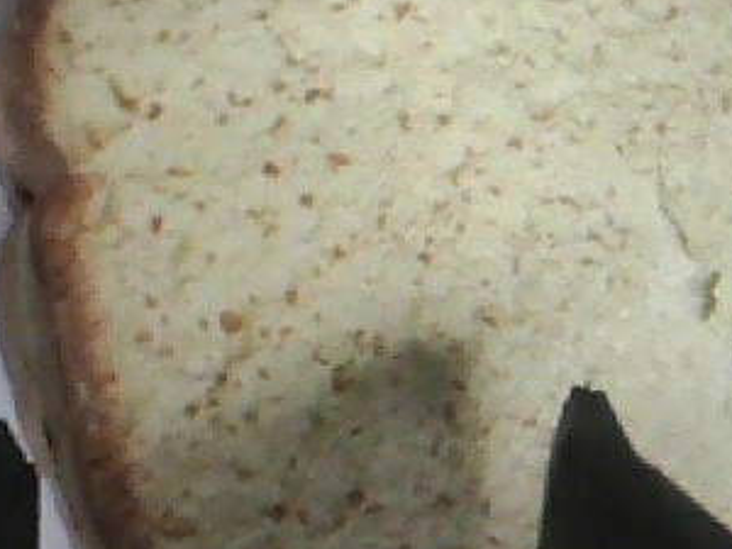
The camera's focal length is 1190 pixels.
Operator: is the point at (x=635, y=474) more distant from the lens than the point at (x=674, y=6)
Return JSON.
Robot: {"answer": false}
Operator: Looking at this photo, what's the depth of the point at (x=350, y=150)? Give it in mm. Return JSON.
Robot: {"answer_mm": 139}
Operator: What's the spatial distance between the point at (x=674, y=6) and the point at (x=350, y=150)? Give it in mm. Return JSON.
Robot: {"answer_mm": 51}
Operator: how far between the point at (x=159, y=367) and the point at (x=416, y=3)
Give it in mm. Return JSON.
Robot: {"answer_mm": 53}
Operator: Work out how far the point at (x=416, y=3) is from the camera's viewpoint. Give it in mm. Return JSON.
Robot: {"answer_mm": 143}
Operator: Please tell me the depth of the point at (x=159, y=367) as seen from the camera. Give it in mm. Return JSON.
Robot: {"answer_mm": 128}
